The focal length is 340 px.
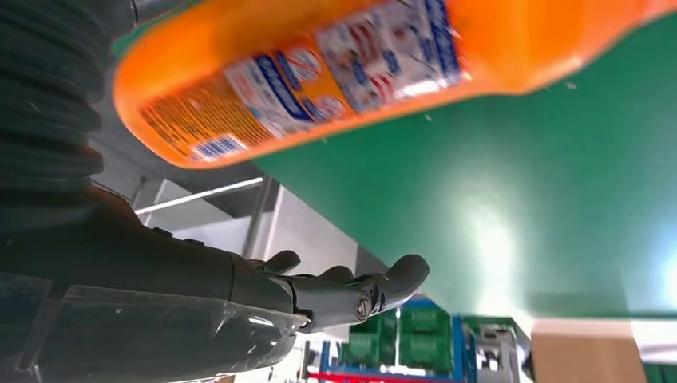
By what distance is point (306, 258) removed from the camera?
1347 millimetres
